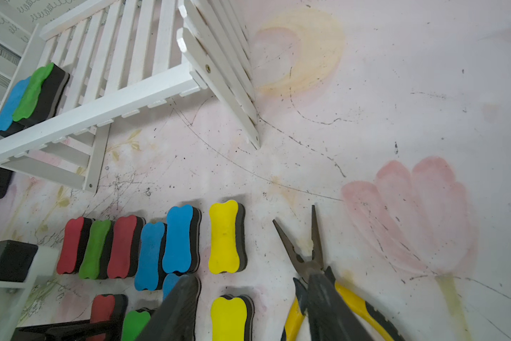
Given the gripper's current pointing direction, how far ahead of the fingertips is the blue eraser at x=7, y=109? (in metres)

About 0.204 metres along the axis.

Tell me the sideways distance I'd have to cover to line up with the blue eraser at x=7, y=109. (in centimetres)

Should be 28.3 centimetres to the left.

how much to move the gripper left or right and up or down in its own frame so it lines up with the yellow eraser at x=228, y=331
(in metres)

To line the gripper up with the yellow eraser at x=228, y=331 in its own frame, it should move 0.020 metres to the left and 0.154 metres down.

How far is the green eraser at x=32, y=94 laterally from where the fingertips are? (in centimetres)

Something like 24.1 centimetres to the left.

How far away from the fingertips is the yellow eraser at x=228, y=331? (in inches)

The fingertips are 6.7 inches from the yellow eraser at x=228, y=331.

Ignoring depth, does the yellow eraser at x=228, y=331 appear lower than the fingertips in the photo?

Yes.

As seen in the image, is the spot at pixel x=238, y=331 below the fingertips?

Yes.

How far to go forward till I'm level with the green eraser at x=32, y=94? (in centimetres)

Approx. 19.7 centimetres.

